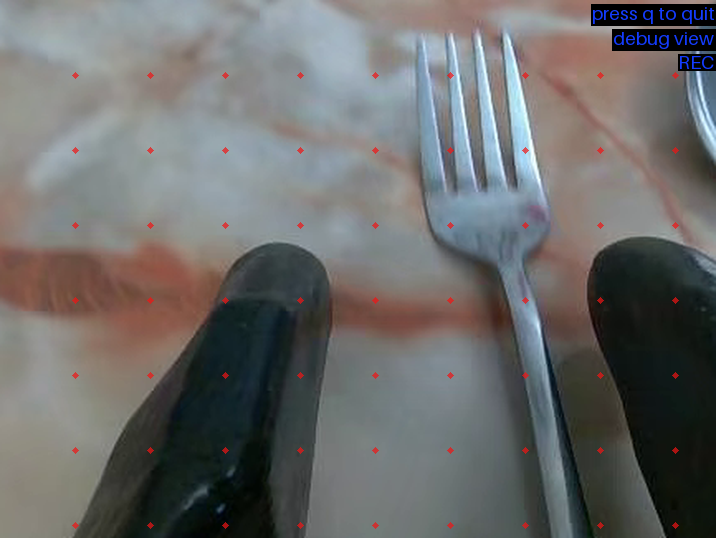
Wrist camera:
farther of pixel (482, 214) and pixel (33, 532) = pixel (482, 214)
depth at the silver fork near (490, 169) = 13.8 centimeters
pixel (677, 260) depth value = 8.6 centimeters
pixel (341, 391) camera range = 10.7 centimeters
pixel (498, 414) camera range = 10.2 centimeters
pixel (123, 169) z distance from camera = 14.5 centimeters
